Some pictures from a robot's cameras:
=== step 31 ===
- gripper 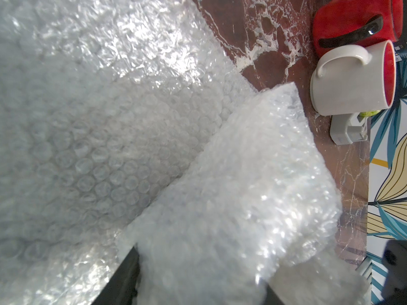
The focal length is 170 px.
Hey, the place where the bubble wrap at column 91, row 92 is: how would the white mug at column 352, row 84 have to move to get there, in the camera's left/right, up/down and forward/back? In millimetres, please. Left: 293mm, then down: 52mm, then back: 126mm.
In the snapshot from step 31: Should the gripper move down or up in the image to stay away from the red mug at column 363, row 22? Down.
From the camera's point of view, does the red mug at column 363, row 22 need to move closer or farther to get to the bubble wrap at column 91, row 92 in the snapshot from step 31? Closer.
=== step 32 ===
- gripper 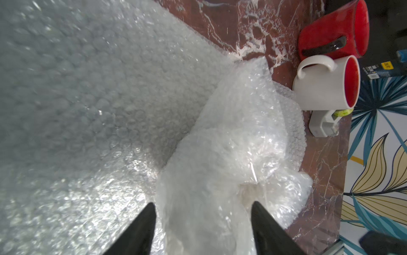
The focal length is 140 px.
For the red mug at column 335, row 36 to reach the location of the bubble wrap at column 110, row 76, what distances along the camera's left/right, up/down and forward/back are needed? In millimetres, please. Left: 311mm, then down: 97mm, then back: 104mm.
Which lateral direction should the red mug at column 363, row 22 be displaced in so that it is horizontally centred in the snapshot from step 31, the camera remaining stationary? Left.
